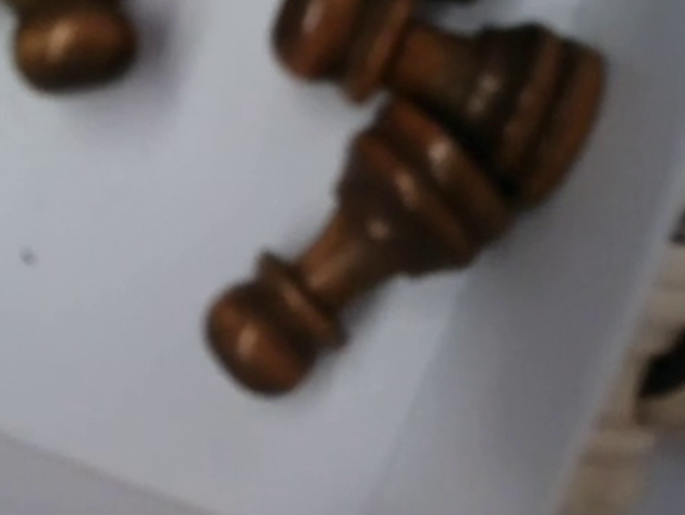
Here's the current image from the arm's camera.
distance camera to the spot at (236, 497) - 9cm
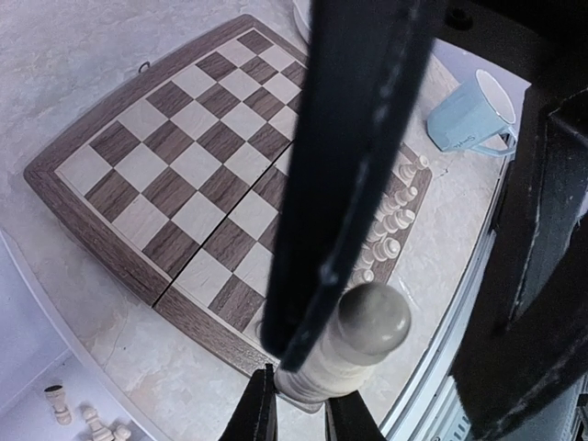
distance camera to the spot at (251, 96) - 28cm
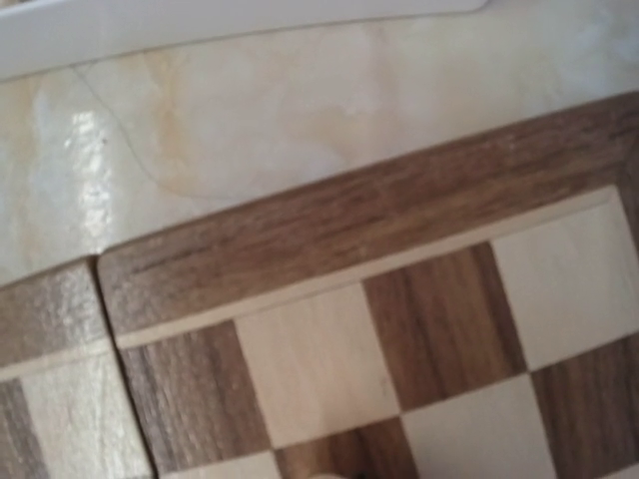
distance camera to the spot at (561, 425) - 10cm
